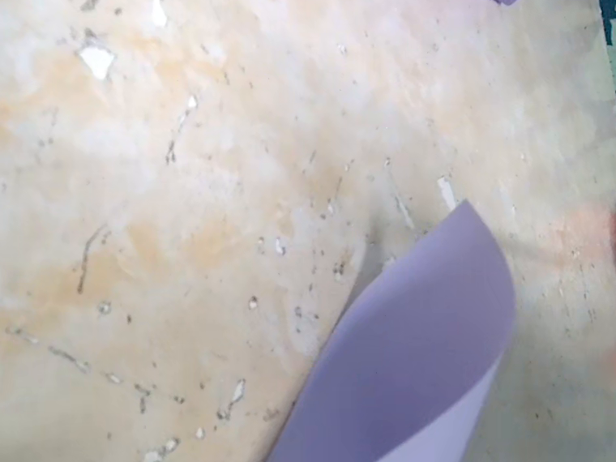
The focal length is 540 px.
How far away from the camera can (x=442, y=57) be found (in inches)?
8.63

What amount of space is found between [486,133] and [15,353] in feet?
0.702

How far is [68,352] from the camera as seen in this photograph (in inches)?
2.95

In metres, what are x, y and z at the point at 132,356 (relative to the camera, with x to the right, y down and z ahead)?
(-0.029, 0.019, 0.083)

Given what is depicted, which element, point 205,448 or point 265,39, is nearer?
point 205,448

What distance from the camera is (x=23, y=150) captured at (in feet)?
0.256

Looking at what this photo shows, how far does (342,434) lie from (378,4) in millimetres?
124

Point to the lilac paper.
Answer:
[382,388]

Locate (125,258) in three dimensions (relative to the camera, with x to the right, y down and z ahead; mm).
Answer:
(-31, 4, 87)

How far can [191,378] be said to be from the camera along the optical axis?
0.300 feet

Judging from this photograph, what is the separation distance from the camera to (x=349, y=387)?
0.398ft

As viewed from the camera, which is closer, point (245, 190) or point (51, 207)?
point (51, 207)

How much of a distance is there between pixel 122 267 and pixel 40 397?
24 mm

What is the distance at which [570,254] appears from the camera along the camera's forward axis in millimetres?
327

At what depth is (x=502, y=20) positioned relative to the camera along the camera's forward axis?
0.955 ft

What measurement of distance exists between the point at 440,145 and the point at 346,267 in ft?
0.264

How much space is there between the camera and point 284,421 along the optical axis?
108 millimetres
